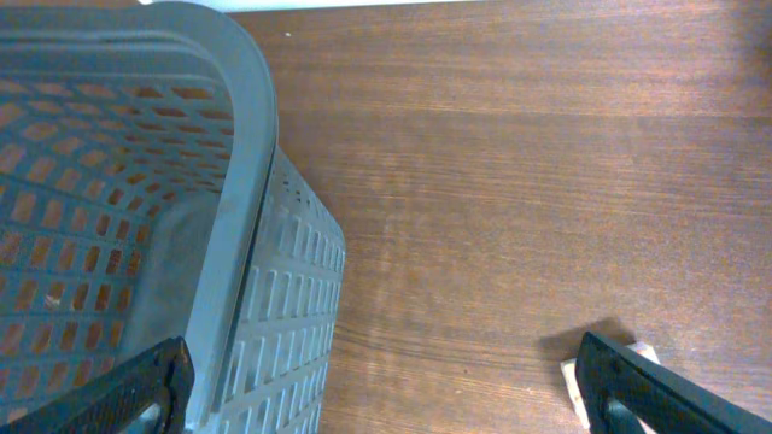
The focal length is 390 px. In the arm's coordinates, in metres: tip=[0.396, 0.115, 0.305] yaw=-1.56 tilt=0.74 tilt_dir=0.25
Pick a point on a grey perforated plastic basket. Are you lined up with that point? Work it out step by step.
Grey perforated plastic basket: pixel (148, 172)
Spot straight below the gripper: (452, 329)
Offset right in the picture ~ -0.286 m
Offset up in the picture ~ 0.147 m
Picture right, in the arm's axes = (cos(yaw), sin(yaw)) = (cos(-1.56), sin(-1.56)) = (0.011, -1.000)
Picture up, in the arm's axes = (-sin(yaw), cos(yaw)) = (1.000, 0.011)
Move = offset right * picture right + offset up * picture up = -0.286 * (0.011, -1.000) + 0.147 * (1.000, 0.011) = (0.144, 0.288) m
New position = tip + move = (0.396, 0.115) + (0.144, 0.288) = (0.540, 0.403) m
Distance to move = sqrt(0.144**2 + 0.288**2) = 0.322 m
Lined up (within 0.02 m)? 0.322 >= 0.02, so no
